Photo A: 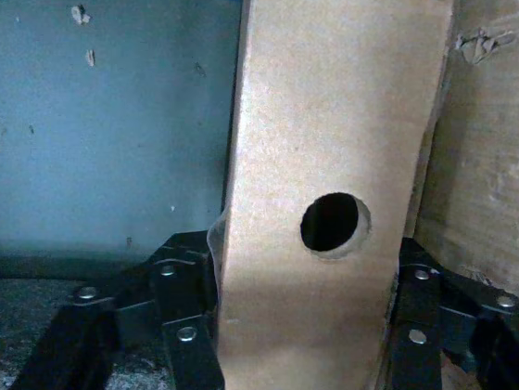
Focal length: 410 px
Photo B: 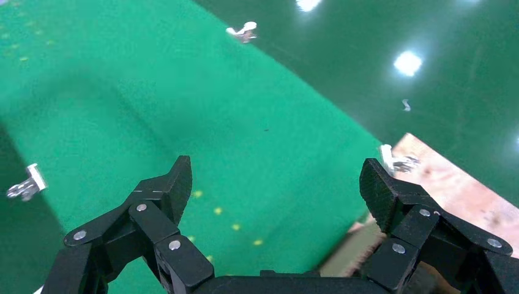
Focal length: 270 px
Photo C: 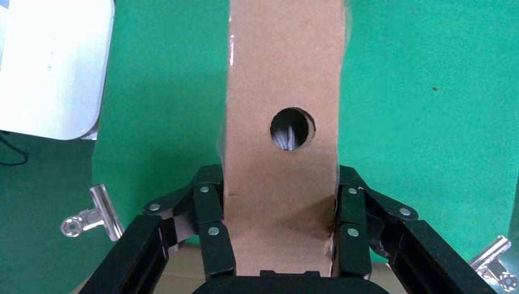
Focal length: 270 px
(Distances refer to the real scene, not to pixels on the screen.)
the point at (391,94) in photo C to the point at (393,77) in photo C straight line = 0.021 m
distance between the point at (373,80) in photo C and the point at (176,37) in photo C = 0.265 m
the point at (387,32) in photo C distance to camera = 0.342 m
